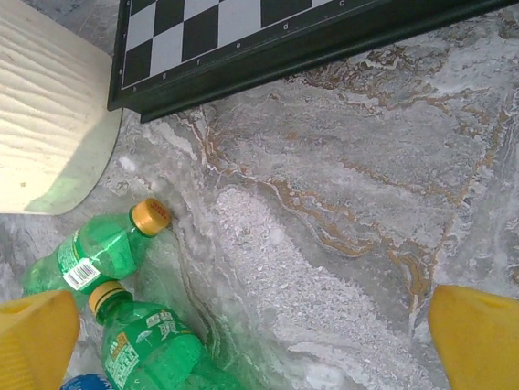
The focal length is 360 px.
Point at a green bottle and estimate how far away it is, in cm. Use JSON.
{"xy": [104, 252], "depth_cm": 29.6}
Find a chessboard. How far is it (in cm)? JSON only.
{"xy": [199, 9], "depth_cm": 29.6}
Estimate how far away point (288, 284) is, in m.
0.243
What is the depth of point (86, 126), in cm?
36.6
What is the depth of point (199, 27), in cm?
29.1
